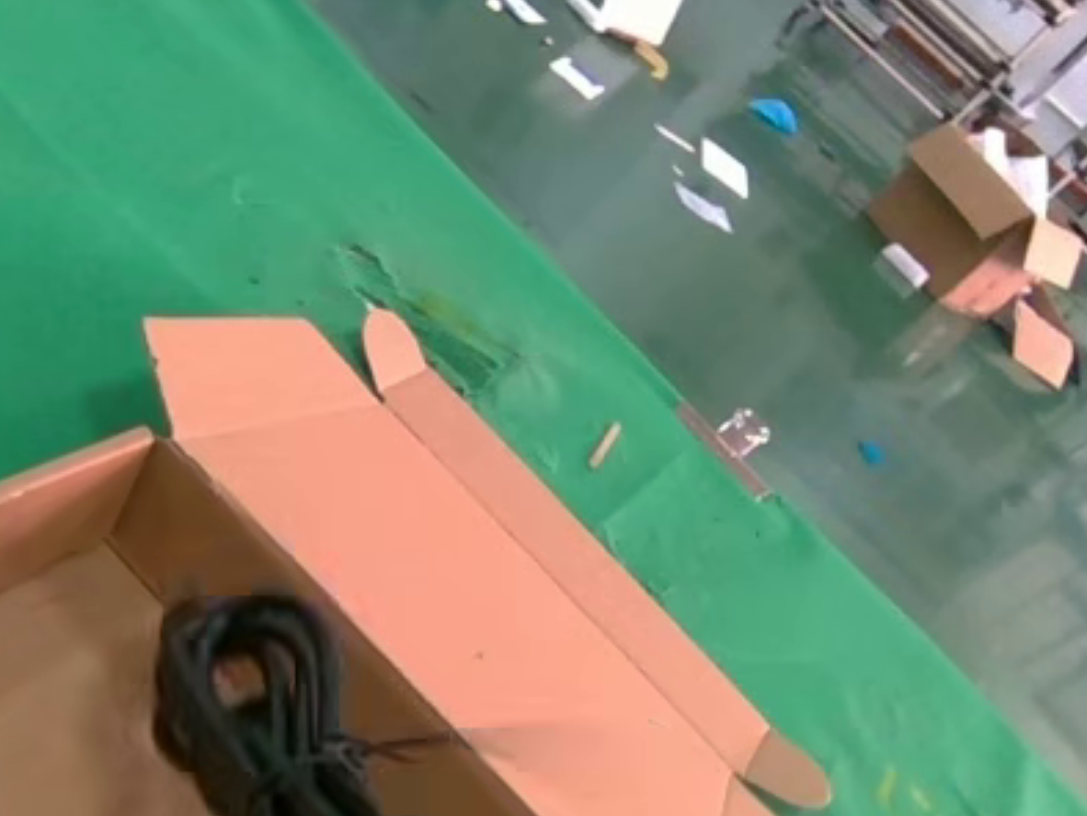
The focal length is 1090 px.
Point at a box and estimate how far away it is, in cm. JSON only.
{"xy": [950, 205], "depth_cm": 367.0}
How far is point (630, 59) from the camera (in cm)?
382.5
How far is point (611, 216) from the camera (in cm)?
294.9
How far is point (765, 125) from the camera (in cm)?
418.7
